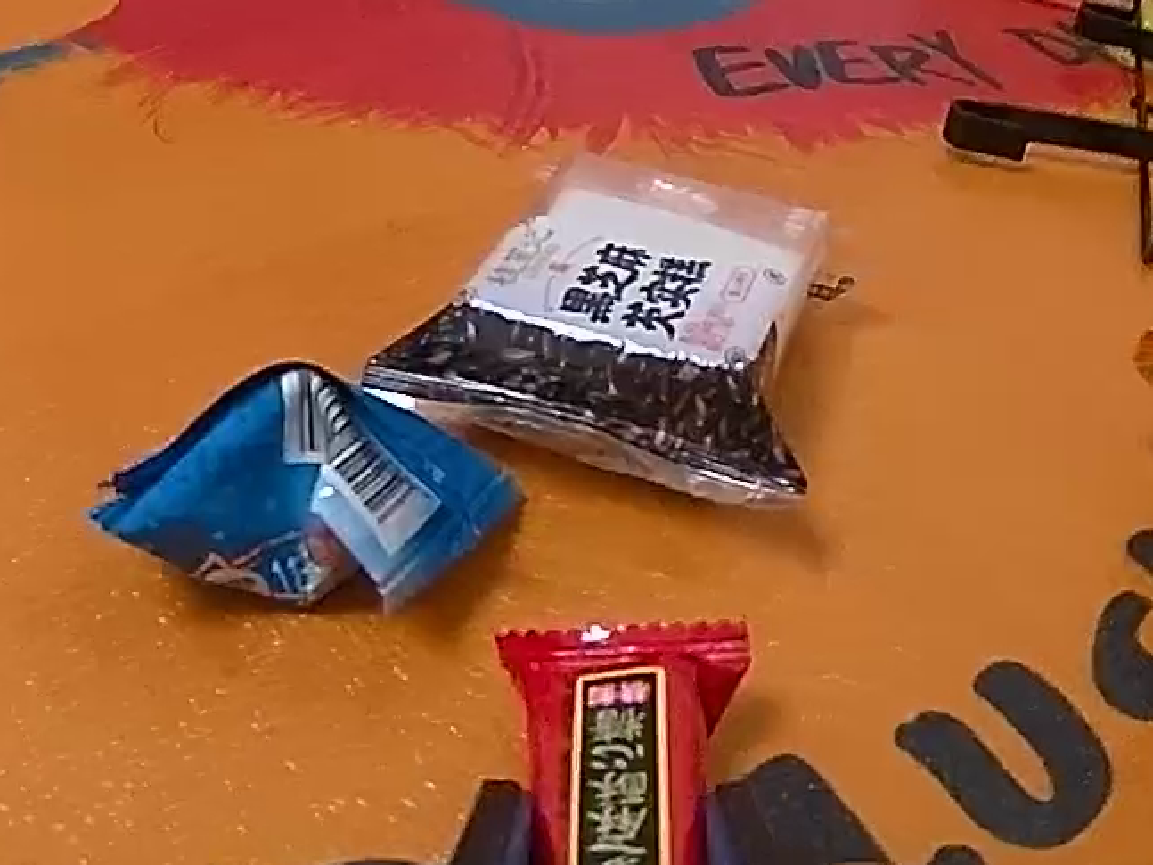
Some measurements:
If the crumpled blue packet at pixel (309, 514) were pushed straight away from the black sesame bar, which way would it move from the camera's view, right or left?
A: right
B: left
B
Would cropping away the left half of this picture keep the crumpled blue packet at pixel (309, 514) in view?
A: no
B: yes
A
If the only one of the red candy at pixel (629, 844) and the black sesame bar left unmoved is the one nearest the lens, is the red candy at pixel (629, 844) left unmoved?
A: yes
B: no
A
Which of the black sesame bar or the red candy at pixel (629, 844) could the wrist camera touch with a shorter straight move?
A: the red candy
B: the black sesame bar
A
